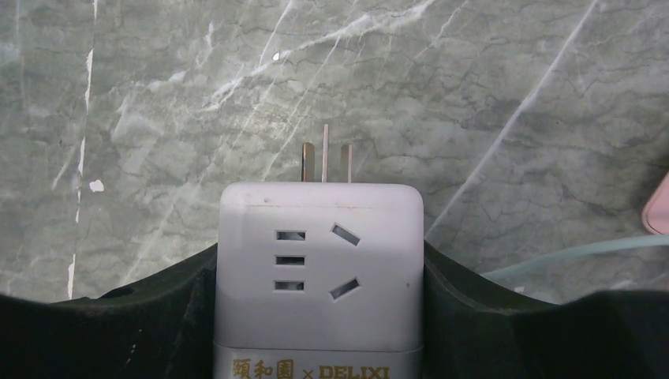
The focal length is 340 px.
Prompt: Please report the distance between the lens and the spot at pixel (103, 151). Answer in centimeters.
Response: 15.9 centimeters.

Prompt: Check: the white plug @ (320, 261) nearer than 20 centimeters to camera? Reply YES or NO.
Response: YES.

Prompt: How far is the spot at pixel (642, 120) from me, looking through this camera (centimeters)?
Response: 14.0 centimeters.

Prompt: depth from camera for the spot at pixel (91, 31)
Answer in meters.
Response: 0.152 meters.

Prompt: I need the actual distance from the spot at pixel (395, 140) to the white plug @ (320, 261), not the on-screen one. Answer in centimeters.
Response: 7.6 centimeters.

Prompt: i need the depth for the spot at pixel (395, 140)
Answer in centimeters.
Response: 14.8 centimeters.

